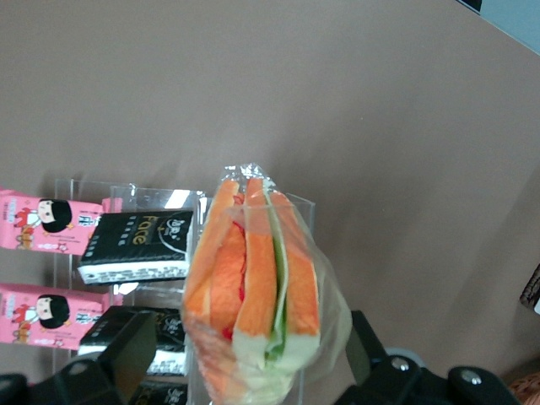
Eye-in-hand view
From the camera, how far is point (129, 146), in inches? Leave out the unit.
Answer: 13.8
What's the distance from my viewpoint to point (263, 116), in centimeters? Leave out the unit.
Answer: 35.5
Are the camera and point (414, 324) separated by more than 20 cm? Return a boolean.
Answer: True
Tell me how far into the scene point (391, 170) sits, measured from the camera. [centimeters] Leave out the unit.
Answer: 36.5
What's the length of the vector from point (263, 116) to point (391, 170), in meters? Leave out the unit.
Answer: 0.155
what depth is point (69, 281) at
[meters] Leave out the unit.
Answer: 0.355
